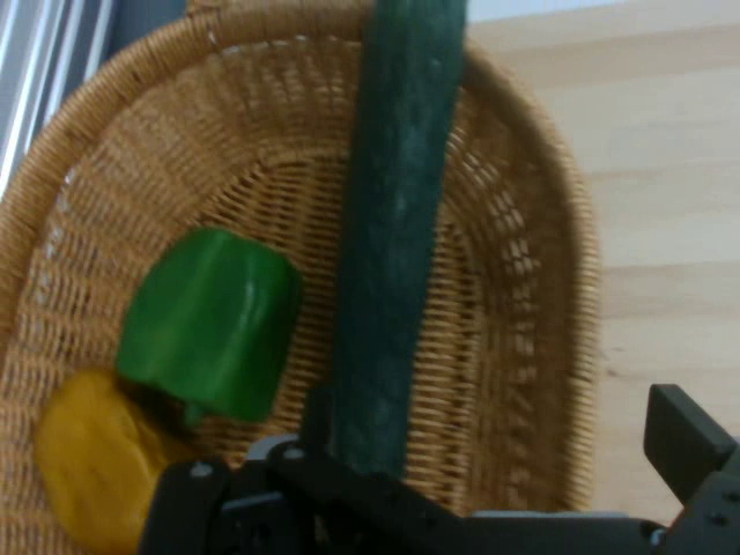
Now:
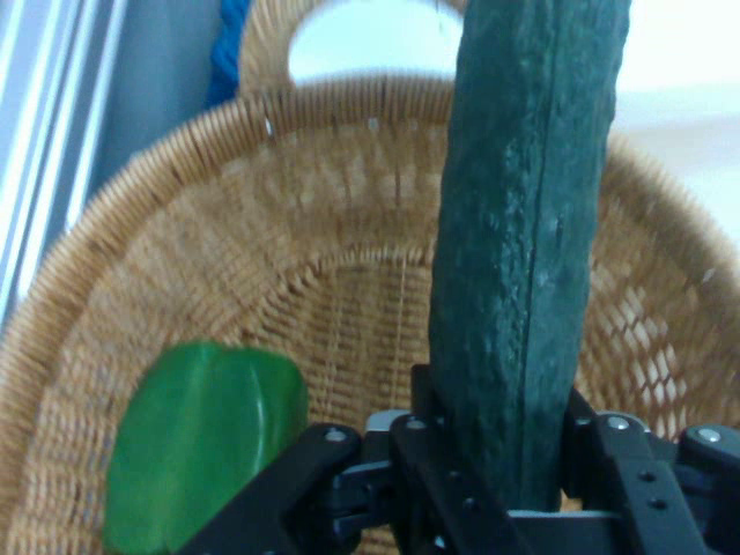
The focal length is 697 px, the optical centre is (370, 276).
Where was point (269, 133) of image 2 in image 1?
[214, 45]
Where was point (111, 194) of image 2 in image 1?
[84, 92]
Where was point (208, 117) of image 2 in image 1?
[161, 31]
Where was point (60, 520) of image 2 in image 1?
[47, 354]
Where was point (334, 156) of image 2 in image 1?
[272, 66]
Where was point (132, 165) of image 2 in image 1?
[101, 69]
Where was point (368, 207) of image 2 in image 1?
[306, 112]
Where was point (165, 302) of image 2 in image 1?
[135, 187]
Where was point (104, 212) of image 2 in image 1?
[78, 106]
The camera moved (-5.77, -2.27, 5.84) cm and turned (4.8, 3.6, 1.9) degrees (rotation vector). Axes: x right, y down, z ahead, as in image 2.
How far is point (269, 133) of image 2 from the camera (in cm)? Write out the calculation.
Match in image 1: (214, 45)
Lens distortion: small
With the camera's turn undone = (214, 45) rotated by (-4.8, -3.6, -1.9) degrees = (165, 111)
Disparity in x = 165 - 269 = -104 px
Pixels from centre = 165 - 370 = -205 px
Depth = (focal length × move right - pixels from centre × move ahead) / disparity = (697 × (-5.77) - (-205) × 5.84) / (-104) = (-4021.69 - (-1197.2)) / (-104) = -2824.49 / (-104) = 27.2 cm
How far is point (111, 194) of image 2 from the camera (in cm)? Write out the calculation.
Match in image 1: (84, 92)
Lens distortion: small
With the camera's turn undone = (84, 92) rotated by (-4.8, -3.6, -1.9) degrees = (32, 159)
Disparity in x = 32 - 111 = -79 px
Pixels from centre = 32 - 370 = -338 px
Depth = (focal length × move right - pixels from centre × move ahead) / disparity = (697 × (-5.77) - (-338) × 5.84) / (-79) = (-4021.69 - (-1973.92)) / (-79) = -2047.77 / (-79) = 25.9 cm
